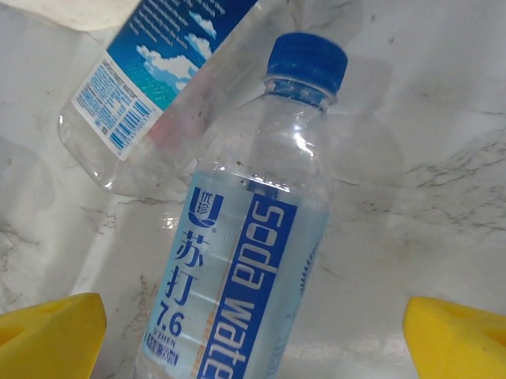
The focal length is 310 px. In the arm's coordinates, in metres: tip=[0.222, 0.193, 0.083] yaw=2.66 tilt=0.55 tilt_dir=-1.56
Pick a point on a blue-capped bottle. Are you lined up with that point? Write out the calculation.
Blue-capped bottle: pixel (255, 211)
Going straight down, the gripper lands at: (267, 298)
Error right in the image ≈ -0.004 m
Error up in the image ≈ 0.031 m
Image right, in the arm's axes = (cos(yaw), sin(yaw)) = (cos(2.66), sin(2.66)) = (-0.886, 0.463)
Image up, in the arm's axes = (-sin(yaw), cos(yaw)) = (-0.463, -0.886)
Move = error right * image right + error up * image up = -0.004 * (-0.886, 0.463) + 0.031 * (-0.463, -0.886) = (-0.011, -0.029) m
Goal = tip + move = (0.222, 0.193) + (-0.011, -0.029) = (0.211, 0.164) m
Distance to move = sqrt((-0.011)^2 + (-0.029)^2) = 0.031 m
Lined up (within 0.02 m)? 0.031 >= 0.02, so no
